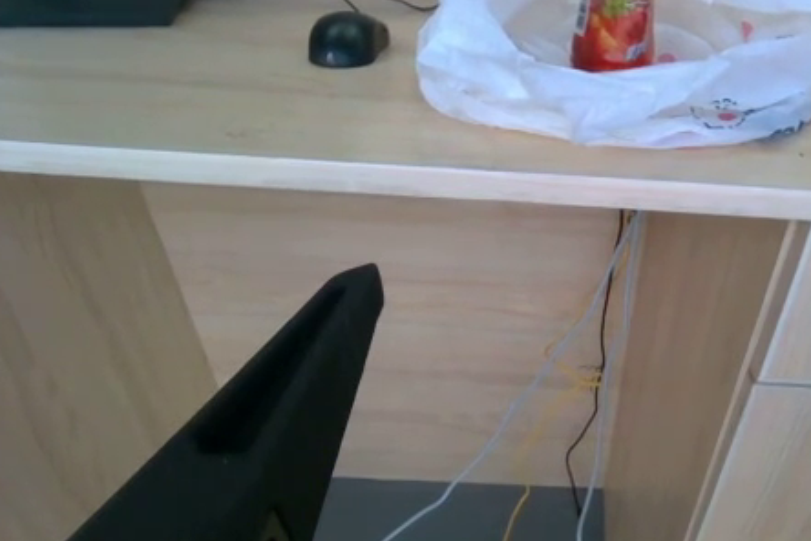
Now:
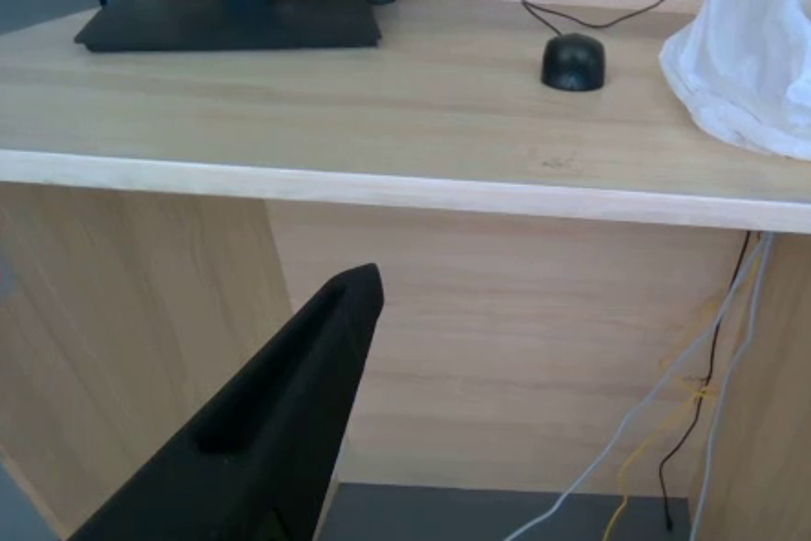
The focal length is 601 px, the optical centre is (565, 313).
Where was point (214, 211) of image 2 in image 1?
[67, 194]
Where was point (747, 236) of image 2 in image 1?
[620, 216]
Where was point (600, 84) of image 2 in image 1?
[368, 61]
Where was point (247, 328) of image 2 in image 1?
[118, 311]
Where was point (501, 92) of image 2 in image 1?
[259, 68]
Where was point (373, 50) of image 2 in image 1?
[164, 29]
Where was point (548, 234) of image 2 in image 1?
[422, 220]
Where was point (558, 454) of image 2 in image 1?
[464, 442]
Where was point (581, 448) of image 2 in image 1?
[487, 437]
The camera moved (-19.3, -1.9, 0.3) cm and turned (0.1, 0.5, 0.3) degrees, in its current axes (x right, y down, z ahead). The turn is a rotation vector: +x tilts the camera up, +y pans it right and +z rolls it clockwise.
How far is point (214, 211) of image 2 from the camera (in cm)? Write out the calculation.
In image 1: (67, 194)
Lens distortion: small
Corrected for the turn = (67, 194) rotated by (-0.1, -0.5, -0.3) degrees = (58, 197)
Disparity in x = 58 - 214 = -156 px
Pixels from centre = 58 - 565 = -507 px
Depth = (focal length * move right - pixels from centre * move ahead) / disparity = (601 * (-19.3) - (-507) * 0.3) / (-156) = (-11599.3 - (-152.1)) / (-156) = -11447.2 / (-156) = 73.4 cm
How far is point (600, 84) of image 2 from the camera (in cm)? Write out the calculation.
In image 1: (368, 61)
Lens distortion: small
Corrected for the turn = (368, 61) rotated by (-0.1, -0.5, -0.3) degrees = (361, 63)
Disparity in x = 361 - 600 = -239 px
Pixels from centre = 361 - 565 = -204 px
Depth = (focal length * move right - pixels from centre * move ahead) / disparity = (601 * (-19.3) - (-204) * 0.3) / (-239) = (-11599.3 - (-61.2)) / (-239) = -11538.1 / (-239) = 48.3 cm
